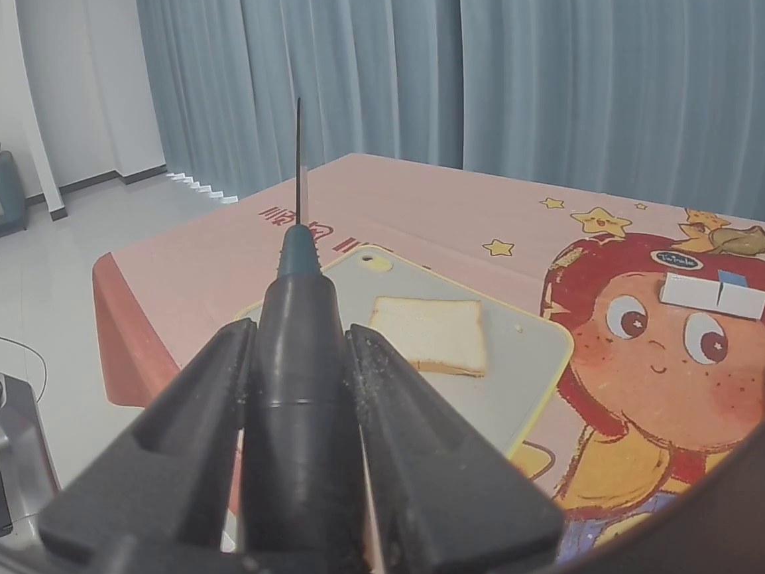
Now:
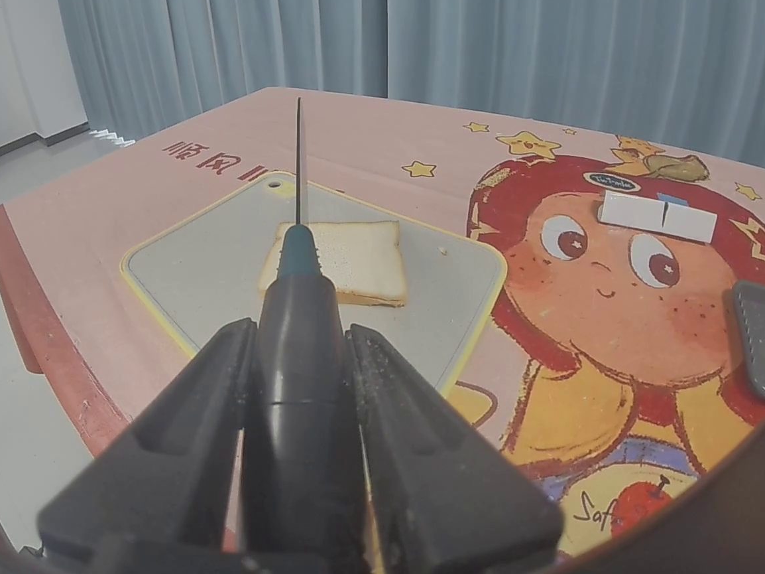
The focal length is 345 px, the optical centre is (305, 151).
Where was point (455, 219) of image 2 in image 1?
[530, 299]
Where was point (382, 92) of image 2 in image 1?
[458, 158]
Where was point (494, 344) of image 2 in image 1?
[556, 412]
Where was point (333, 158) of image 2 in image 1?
[419, 234]
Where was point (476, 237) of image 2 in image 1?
[548, 317]
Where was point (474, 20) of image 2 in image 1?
[549, 85]
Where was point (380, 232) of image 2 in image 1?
[465, 310]
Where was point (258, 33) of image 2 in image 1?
[337, 93]
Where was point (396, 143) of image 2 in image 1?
[477, 219]
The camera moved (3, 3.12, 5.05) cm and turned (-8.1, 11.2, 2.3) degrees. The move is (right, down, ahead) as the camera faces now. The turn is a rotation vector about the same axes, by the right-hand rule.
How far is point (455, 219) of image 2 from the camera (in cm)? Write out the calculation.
Same point in image 1: (530, 299)
Lens distortion: too large to triangulate
Depth by eye ≈ 28.5 cm
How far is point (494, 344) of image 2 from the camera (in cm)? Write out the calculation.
Same point in image 1: (556, 412)
Lens distortion: too large to triangulate
Depth by eye ≈ 17.3 cm
